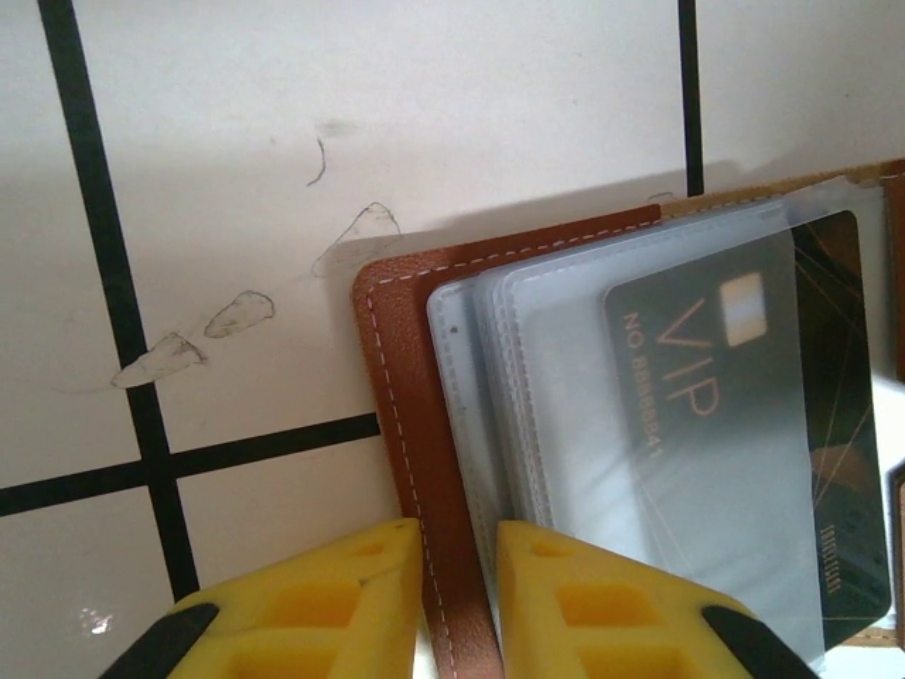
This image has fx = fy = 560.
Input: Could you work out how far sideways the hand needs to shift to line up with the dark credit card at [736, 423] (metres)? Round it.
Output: Approximately 0.05 metres to the right.
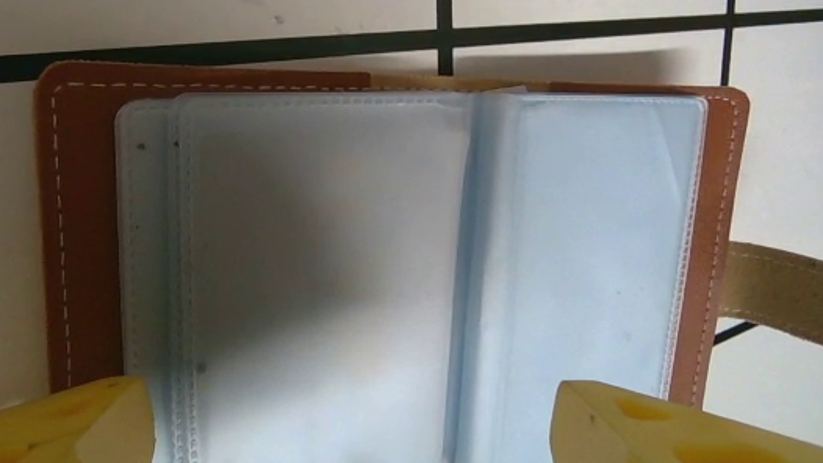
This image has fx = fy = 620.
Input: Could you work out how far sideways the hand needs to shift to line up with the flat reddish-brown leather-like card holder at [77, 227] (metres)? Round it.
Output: Approximately 0.04 metres to the left.
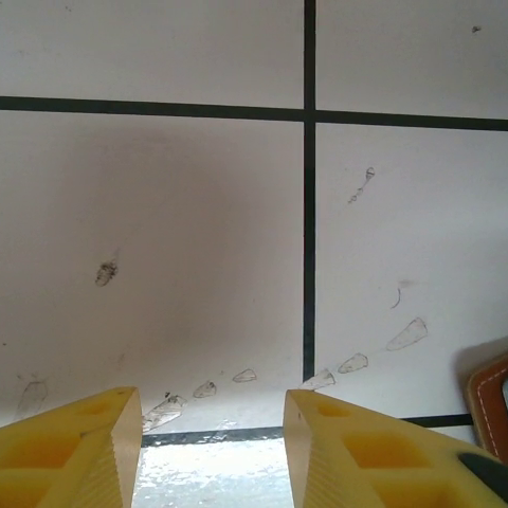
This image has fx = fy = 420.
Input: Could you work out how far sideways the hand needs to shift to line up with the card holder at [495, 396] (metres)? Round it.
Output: Approximately 0.09 metres to the right.
